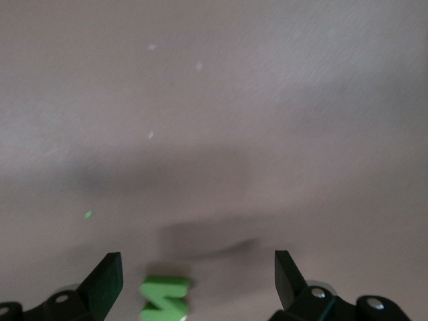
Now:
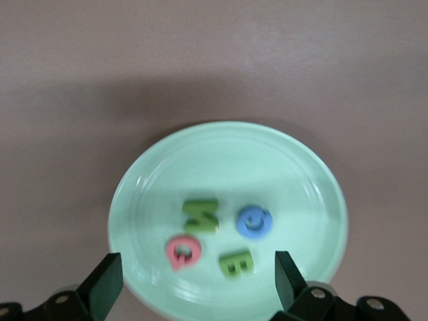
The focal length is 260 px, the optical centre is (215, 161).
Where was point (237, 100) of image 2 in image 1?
out of view
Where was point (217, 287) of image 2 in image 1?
out of view
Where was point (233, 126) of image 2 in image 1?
out of view
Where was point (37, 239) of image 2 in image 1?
[321, 105]
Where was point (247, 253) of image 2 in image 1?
out of view
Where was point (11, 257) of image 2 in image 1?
[279, 144]
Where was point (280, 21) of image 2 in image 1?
out of view
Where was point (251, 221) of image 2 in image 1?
out of view
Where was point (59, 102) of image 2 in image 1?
out of view
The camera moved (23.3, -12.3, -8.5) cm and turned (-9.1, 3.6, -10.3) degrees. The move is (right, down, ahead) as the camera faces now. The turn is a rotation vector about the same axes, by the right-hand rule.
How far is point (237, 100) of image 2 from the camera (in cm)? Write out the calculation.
Match in image 1: out of view, so can't triangulate
Estimated depth ≈ 20.6 cm
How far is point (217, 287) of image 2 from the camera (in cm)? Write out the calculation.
Match in image 1: out of view, so can't triangulate
Estimated depth ≈ 25.3 cm
